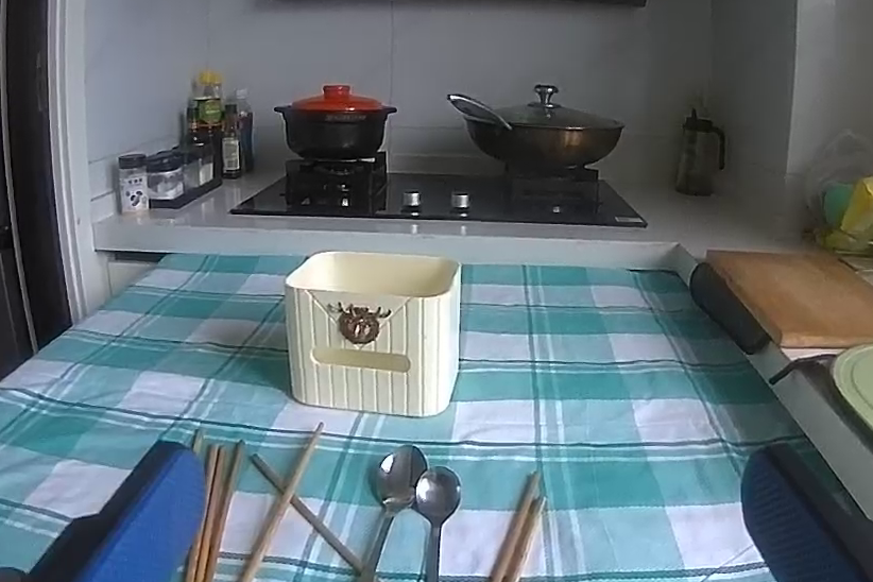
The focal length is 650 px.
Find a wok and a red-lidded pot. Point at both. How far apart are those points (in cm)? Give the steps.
Wok: pixel (546, 139), depth ≈ 118.9 cm
Red-lidded pot: pixel (334, 123), depth ≈ 124.4 cm
Difference across the image ≈ 40.9 cm
Depth difference = 124.4 − 118.9 = 5.5 cm
Distance = √(difference across the image² + depth difference²) = √(40.9² + 5.5²) = 41.3 cm
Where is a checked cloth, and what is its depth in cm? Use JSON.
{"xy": [588, 367], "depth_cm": 73.6}
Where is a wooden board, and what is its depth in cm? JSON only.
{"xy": [822, 298], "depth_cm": 72.6}
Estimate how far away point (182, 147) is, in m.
1.314
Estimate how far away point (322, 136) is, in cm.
125.7
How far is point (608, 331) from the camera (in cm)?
83.0
